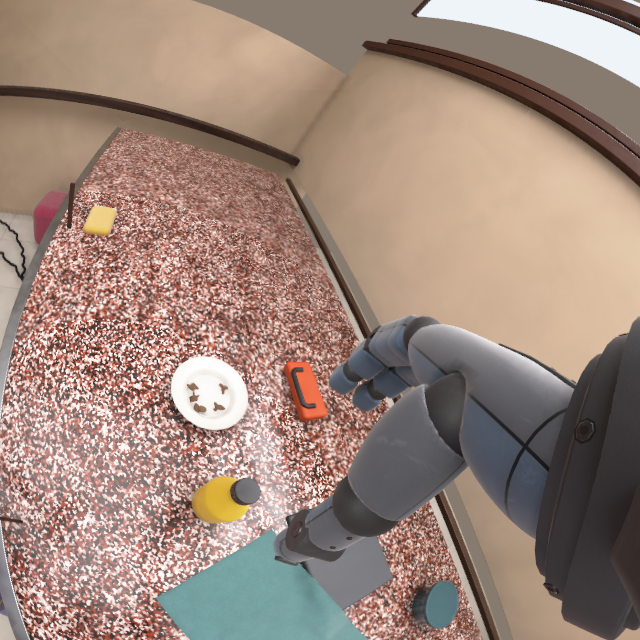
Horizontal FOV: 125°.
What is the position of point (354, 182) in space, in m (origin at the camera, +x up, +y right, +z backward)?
(0.653, 0.164, -1.282)

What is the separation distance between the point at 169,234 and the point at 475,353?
32.85 inches

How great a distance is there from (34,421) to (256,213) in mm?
982

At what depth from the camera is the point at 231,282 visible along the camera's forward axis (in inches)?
29.39

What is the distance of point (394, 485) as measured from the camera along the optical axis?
0.07m

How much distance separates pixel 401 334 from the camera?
0.395ft

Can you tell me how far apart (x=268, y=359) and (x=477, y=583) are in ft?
2.85

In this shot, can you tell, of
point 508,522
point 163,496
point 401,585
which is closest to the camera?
point 163,496

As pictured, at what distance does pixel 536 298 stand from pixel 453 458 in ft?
2.68

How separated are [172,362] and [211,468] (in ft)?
0.70

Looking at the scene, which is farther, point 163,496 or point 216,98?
point 216,98

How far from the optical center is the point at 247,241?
2.973 feet

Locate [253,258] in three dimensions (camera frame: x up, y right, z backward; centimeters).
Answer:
(18.8, -20.3, -86.7)

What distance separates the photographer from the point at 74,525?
23.6 centimetres

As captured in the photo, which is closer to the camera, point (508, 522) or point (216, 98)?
point (508, 522)

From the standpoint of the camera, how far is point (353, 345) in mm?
873

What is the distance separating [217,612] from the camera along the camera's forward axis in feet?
0.86

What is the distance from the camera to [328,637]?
11.57 inches

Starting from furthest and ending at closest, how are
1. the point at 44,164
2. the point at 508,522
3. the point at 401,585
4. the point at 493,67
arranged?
the point at 44,164 > the point at 493,67 > the point at 508,522 > the point at 401,585

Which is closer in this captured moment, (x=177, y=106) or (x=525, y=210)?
(x=525, y=210)

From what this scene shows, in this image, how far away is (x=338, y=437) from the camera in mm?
624

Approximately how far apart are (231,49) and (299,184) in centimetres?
110.7

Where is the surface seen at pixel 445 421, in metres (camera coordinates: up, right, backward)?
(-0.024, 0.030, -0.062)
